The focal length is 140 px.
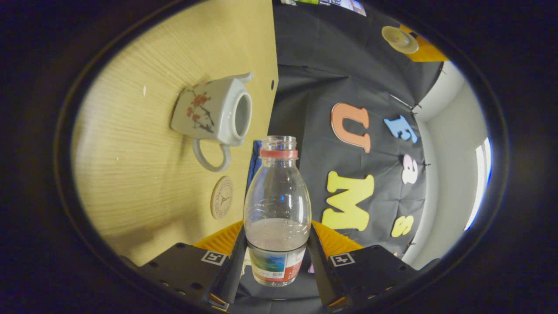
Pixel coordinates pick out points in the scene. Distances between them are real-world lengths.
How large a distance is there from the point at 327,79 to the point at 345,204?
3.403 feet

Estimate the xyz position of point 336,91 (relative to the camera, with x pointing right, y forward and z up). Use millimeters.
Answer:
(422, 879, 595)

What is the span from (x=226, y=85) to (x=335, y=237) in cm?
16.4

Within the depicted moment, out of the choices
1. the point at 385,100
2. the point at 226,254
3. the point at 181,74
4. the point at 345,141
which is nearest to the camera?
the point at 226,254

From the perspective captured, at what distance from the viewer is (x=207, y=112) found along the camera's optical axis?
90 mm

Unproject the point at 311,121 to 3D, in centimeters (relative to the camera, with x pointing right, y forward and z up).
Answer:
(18.4, 80.1, 26.8)

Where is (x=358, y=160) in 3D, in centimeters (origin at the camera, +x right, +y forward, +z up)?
(48.6, 77.4, 0.4)

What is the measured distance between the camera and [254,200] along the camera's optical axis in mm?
107

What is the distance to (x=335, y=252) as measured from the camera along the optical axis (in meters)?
0.073

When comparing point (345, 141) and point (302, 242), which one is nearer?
point (302, 242)

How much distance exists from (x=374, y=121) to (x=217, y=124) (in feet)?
3.766

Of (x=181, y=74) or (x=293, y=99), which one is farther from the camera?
(x=293, y=99)

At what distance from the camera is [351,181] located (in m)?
0.729

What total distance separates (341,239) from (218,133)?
134 mm

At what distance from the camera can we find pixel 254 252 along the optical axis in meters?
0.100

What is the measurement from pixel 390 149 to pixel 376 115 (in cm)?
33.4

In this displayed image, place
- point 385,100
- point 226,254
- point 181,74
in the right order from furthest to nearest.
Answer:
point 385,100 → point 181,74 → point 226,254

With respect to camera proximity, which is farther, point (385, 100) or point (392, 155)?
point (385, 100)

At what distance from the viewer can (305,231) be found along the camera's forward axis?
103 millimetres

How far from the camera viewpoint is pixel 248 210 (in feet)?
0.354

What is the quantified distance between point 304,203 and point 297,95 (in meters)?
0.913

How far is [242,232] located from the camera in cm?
10.7

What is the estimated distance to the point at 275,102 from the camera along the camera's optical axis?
32.09 inches
